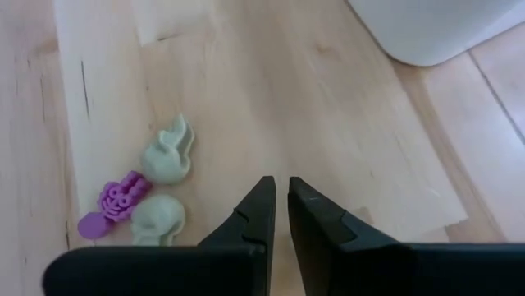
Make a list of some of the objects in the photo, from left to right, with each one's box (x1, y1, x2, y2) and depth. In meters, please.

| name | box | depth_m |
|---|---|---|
| purple plastic flower toy | [78, 171, 153, 239] | 0.121 |
| pale green plastic toy | [131, 194, 185, 246] | 0.117 |
| pale green plastic toy | [141, 115, 194, 184] | 0.120 |
| white plastic container | [348, 0, 525, 66] | 0.142 |

